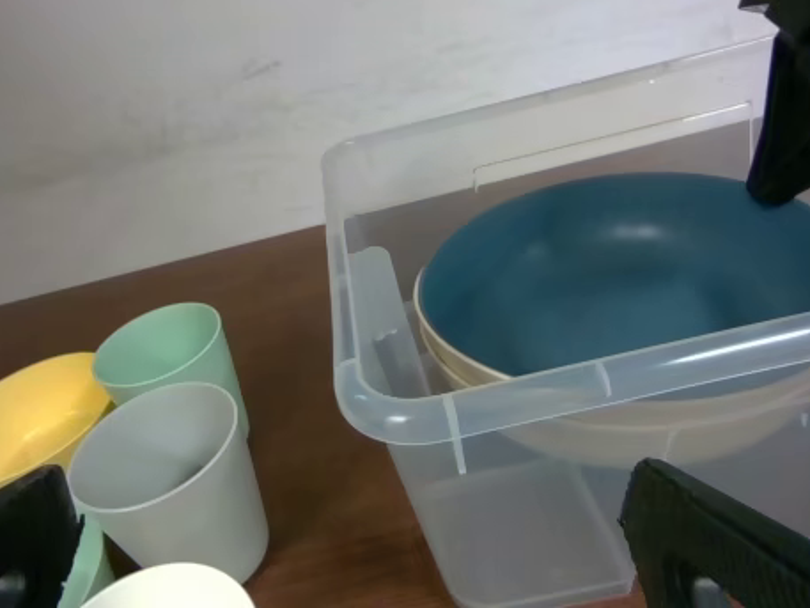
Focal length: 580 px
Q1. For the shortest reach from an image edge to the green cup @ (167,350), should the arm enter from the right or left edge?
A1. Left.

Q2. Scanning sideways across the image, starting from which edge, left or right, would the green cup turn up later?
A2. Right.

